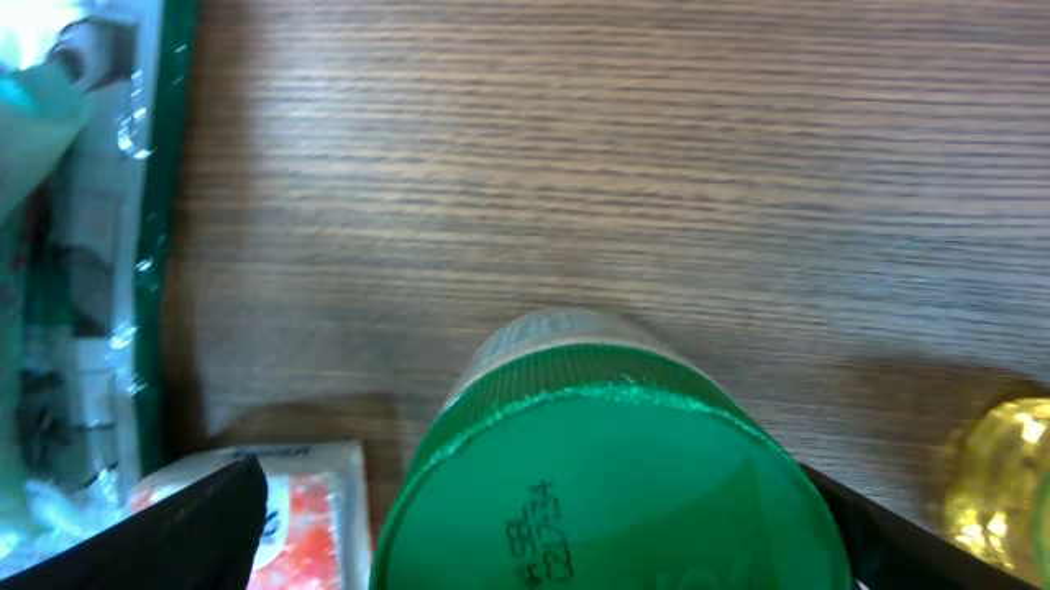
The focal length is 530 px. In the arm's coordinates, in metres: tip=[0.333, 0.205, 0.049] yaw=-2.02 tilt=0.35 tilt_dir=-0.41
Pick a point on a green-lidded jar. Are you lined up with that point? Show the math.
Green-lidded jar: pixel (599, 481)
Spot straight below the gripper: (518, 489)
Gap right in the picture ≈ 0.011 m
Gap up in the picture ≈ 0.012 m
Picture right, in the arm's axes = (cos(yaw), sin(yaw)) = (cos(-2.02), sin(-2.02)) = (-0.434, -0.901)
Picture up, in the arm's axes = (-sin(yaw), cos(yaw)) = (0.901, -0.434)
Move = gap right × picture right + gap up × picture up = 0.011 × (-0.434, -0.901) + 0.012 × (0.901, -0.434) = (0.006, -0.015) m
New position = tip + move = (0.333, 0.205) + (0.006, -0.015) = (0.339, 0.190) m
Distance to move = √(0.006² + (-0.015)²) = 0.016 m
Lined up (within 0.02 m)? 0.016 < 0.02, so yes
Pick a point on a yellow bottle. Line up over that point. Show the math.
Yellow bottle: pixel (996, 500)
Spot straight below the gripper: (518, 489)
Gap right in the picture ≈ 0.125 m
Gap up in the picture ≈ -0.023 m
Picture right, in the arm's axes = (cos(yaw), sin(yaw)) = (cos(-2.02), sin(-2.02)) = (-0.434, -0.901)
Picture up, in the arm's axes = (-sin(yaw), cos(yaw)) = (0.901, -0.434)
Move = gap right × picture right + gap up × picture up = 0.125 × (-0.434, -0.901) + (-0.023) × (0.901, -0.434) = (-0.075, -0.103) m
New position = tip + move = (0.333, 0.205) + (-0.075, -0.103) = (0.258, 0.102) m
Distance to move = √((-0.075)² + (-0.103)²) = 0.127 m
Lined up before moving (within 0.02 m)? 0.127 ≥ 0.02, so no
